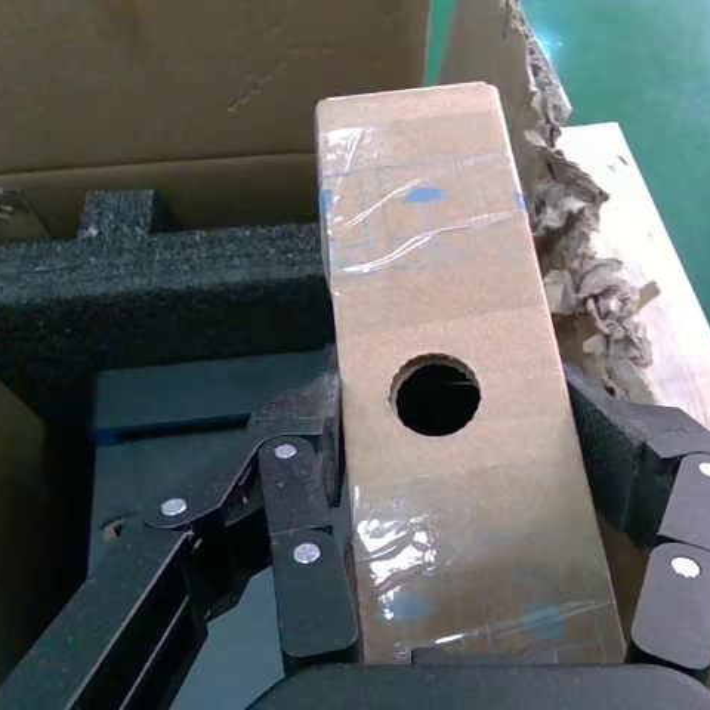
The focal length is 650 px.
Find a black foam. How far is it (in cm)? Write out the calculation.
Pixel: (116, 299)
Edges: (106, 200), (161, 364)
Size in pixels = √((161 − 106)² + (364 − 200)²) = 173 px
Real size ≈ 10.5 cm
Distance = focal length × real size / size in pixels = 650 × 10.5 / 173 = 39.5 cm
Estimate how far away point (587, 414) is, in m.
0.139
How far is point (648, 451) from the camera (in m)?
0.118
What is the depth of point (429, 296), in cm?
15.2
